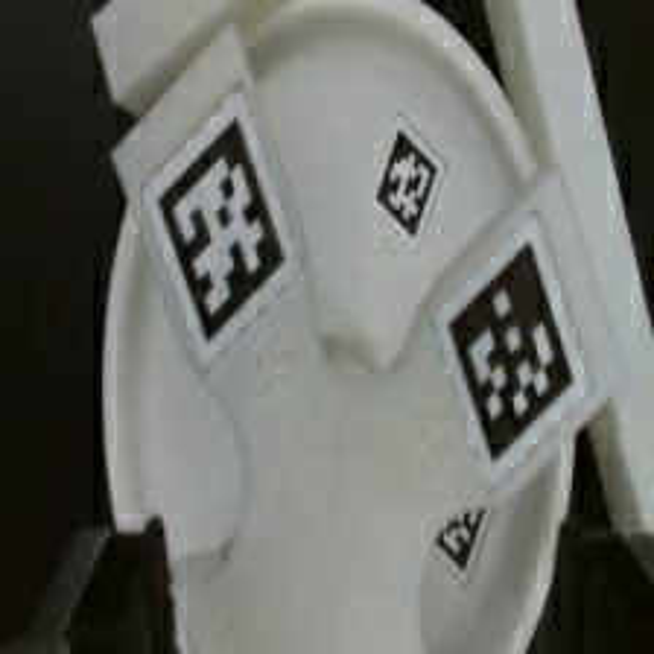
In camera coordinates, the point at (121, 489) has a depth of 0.205 metres.
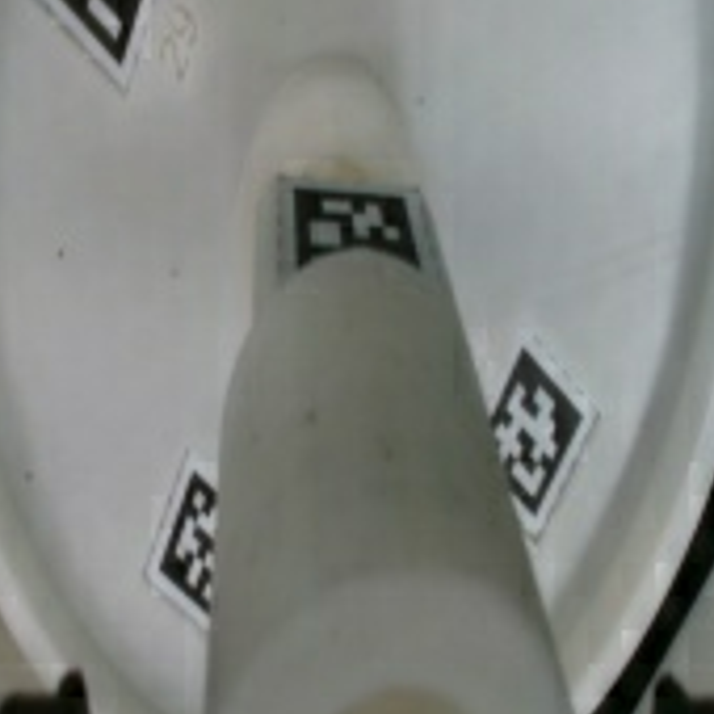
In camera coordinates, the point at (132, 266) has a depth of 0.162 metres.
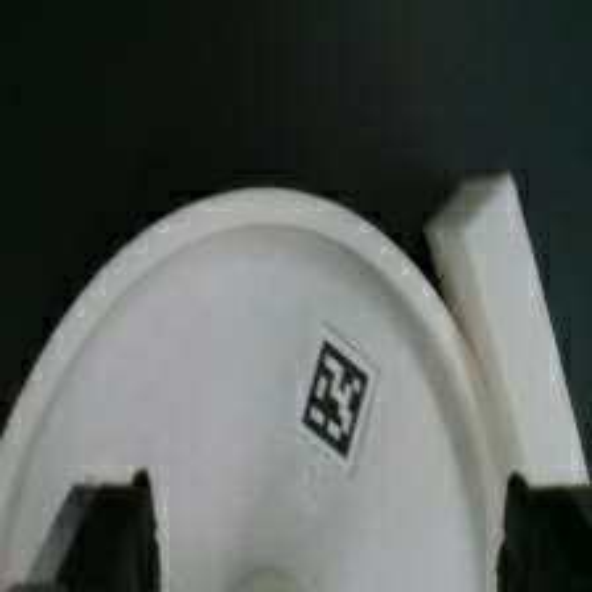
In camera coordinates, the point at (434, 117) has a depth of 0.169 metres.
